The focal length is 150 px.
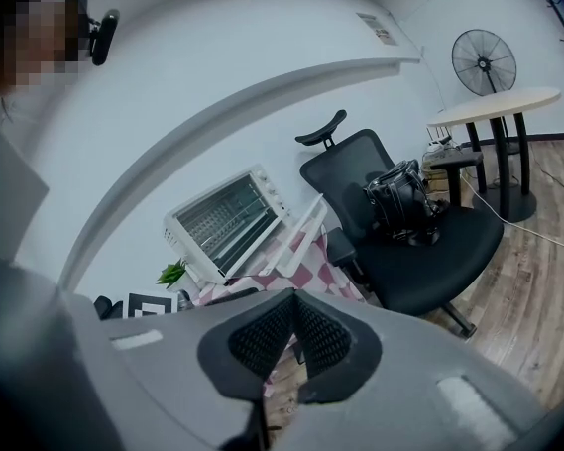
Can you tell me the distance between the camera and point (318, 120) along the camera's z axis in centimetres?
93.6

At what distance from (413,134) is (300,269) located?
6.265ft

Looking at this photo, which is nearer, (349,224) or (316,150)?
(349,224)

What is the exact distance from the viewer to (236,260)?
46.1 cm

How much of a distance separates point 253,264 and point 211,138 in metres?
0.849

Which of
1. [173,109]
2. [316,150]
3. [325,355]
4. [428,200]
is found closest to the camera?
[325,355]

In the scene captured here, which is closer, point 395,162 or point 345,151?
point 345,151

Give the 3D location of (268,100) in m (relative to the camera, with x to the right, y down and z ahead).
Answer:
(-0.111, -0.858, 0.848)

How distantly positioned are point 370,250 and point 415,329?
62.3 cm

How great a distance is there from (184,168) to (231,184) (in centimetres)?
57.9

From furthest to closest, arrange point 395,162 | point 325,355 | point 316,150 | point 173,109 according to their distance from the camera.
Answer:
1. point 395,162
2. point 316,150
3. point 173,109
4. point 325,355

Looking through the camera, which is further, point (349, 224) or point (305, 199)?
point (305, 199)

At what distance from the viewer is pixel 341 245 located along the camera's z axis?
39.9 centimetres

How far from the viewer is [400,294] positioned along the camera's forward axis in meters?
0.316

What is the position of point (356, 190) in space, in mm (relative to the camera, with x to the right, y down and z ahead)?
(397, -186, 731)

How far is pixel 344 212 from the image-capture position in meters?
0.734

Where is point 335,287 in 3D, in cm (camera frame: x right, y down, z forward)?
(17.4, 20.8, 45.5)

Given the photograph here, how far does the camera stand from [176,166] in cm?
81.4

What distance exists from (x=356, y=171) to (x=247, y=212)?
63.1 centimetres

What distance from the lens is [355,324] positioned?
6.0 cm

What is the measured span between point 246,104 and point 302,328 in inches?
46.28

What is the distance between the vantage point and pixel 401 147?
3.632 ft

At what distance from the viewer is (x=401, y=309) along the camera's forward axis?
0.292 meters
